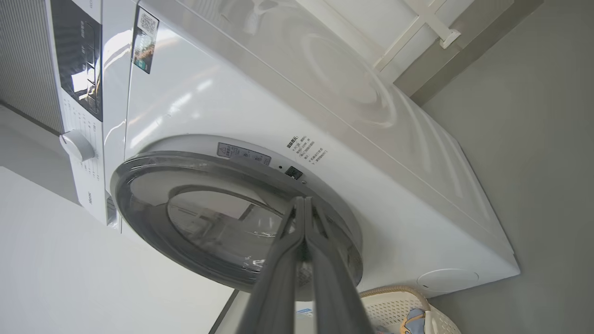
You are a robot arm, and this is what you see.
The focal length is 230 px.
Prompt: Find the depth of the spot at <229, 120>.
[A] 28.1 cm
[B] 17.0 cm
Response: A

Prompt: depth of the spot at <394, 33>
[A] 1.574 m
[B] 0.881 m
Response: B

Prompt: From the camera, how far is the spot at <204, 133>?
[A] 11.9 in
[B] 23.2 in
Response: A

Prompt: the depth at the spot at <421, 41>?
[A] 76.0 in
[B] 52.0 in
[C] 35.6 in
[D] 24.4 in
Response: C

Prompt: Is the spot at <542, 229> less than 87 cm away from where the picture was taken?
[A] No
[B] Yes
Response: B

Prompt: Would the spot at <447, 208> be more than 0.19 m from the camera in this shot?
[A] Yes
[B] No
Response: A

